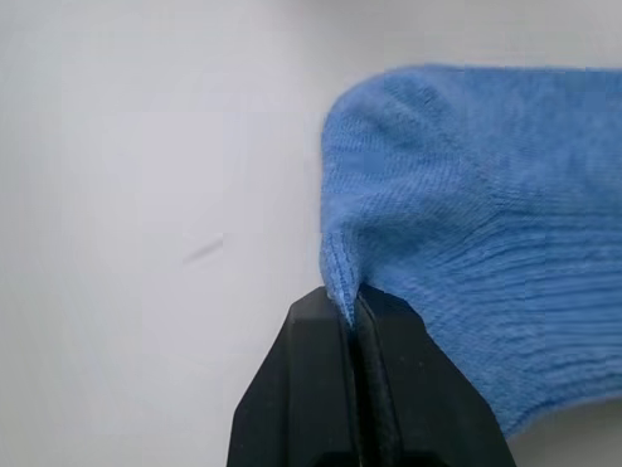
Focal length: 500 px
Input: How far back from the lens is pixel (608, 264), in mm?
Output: 100mm.
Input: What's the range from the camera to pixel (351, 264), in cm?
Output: 9.6cm.
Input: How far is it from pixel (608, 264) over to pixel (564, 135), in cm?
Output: 3.2cm.
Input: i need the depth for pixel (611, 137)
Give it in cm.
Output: 11.2cm.
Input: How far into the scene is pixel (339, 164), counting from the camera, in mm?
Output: 114mm.
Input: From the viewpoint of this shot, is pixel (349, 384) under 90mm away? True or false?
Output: True.
